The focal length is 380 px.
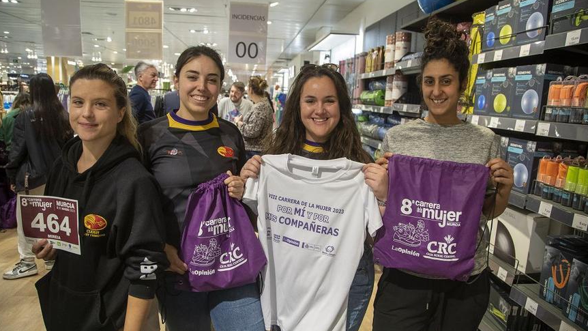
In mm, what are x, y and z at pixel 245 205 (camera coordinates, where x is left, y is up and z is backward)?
(214, -173, -1670)

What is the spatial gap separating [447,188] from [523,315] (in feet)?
4.76

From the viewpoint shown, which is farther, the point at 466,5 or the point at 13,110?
the point at 13,110

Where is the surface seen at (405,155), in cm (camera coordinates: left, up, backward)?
(-46, 4, -158)

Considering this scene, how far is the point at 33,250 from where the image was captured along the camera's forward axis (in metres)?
1.37

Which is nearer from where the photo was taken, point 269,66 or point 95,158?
point 95,158

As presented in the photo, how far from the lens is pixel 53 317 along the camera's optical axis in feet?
4.56

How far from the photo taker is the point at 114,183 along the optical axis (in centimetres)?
134

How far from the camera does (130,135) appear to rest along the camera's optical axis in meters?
1.49

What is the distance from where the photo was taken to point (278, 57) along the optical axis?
56.0ft

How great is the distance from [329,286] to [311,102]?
2.47ft

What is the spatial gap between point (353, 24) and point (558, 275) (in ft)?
22.3

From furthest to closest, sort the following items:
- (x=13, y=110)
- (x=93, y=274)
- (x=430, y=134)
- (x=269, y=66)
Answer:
(x=269, y=66) → (x=13, y=110) → (x=430, y=134) → (x=93, y=274)

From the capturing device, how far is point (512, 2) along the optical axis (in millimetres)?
2220

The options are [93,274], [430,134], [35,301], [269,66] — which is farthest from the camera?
[269,66]

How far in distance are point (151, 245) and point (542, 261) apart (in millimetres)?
2151

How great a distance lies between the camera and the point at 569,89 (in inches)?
74.8

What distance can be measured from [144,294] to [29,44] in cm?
1714

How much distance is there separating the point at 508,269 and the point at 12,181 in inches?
167

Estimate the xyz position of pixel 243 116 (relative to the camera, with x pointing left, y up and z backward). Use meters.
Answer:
(0.83, 0.80, -6.20)

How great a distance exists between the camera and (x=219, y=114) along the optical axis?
711 centimetres

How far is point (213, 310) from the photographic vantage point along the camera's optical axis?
59.2 inches

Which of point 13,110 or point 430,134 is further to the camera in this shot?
point 13,110
